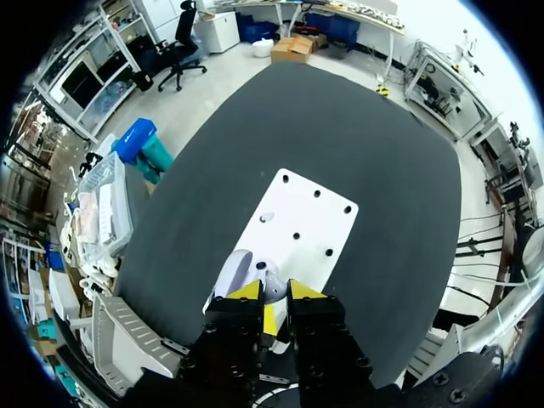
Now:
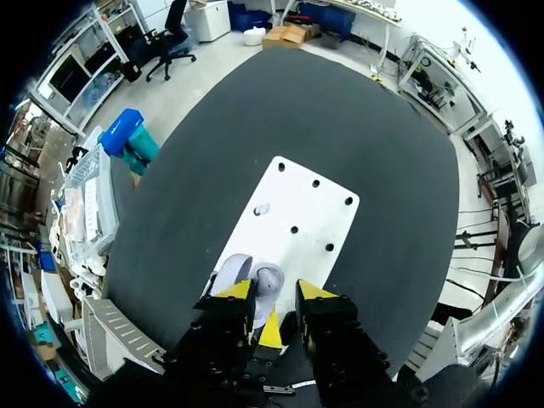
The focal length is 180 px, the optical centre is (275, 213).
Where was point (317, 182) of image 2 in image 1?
[318, 192]
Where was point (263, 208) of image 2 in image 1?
[268, 216]
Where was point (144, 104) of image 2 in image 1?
[156, 114]
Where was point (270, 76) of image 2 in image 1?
[276, 91]
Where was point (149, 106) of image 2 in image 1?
[161, 116]
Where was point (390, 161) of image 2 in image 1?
[390, 170]
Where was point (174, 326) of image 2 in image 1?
[183, 325]
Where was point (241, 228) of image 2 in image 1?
[248, 234]
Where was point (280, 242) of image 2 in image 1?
[283, 247]
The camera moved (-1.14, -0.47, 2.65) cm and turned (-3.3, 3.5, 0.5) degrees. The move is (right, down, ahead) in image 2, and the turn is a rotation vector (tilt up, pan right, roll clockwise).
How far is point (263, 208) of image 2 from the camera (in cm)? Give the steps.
Match in image 1: (268, 216)
Lens distortion: small
With the camera's turn undone = (268, 216) rotated by (3.3, -3.5, -0.5) degrees = (257, 206)
Parallax in x = 257 - 263 = -6 px, too small to triangulate
Depth ≈ 24.5 cm
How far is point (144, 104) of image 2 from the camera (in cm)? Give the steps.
Match in image 1: (156, 114)
Lens distortion: too large to triangulate
Depth ≈ 125.1 cm
